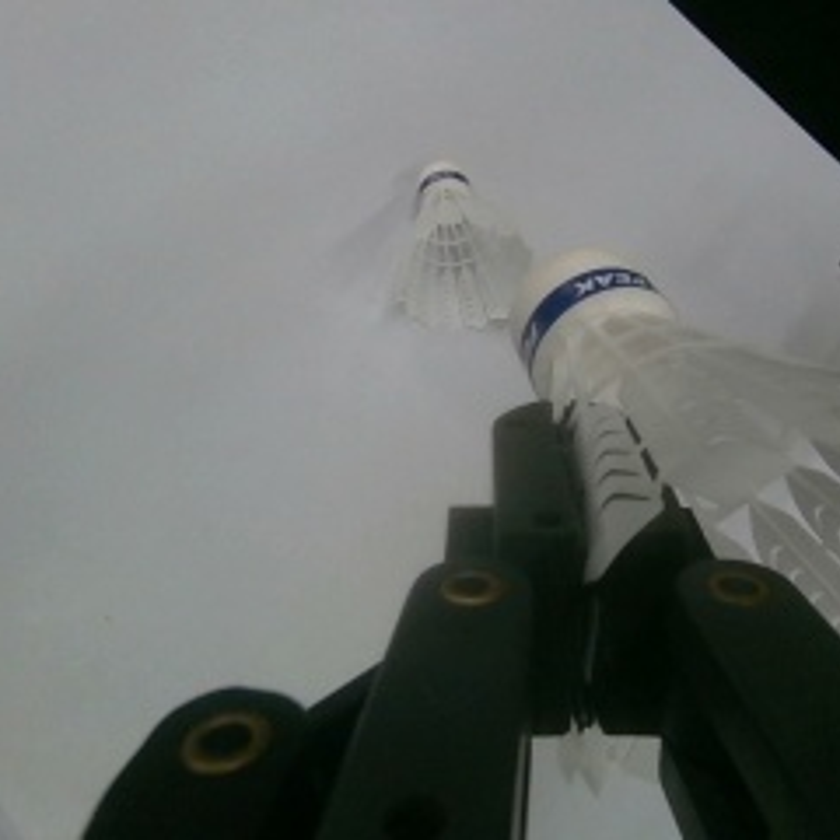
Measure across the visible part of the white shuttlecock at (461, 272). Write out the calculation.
Real size ≈ 6.1 cm
Edges: (449, 327), (479, 201)
Size in pixels = √((479 - 449)² + (327 - 201)²) = 130 px
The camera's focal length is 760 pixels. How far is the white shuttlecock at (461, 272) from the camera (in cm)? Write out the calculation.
Distance = focal length · real size / size in pixels = 760 · 6.1 / 130 = 35.7 cm
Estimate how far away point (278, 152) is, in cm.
35.7
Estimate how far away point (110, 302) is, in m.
0.304
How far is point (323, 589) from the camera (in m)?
0.296
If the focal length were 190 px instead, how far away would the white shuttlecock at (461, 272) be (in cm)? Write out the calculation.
Distance = focal length · real size / size in pixels = 190 · 6.1 / 130 = 8.9 cm
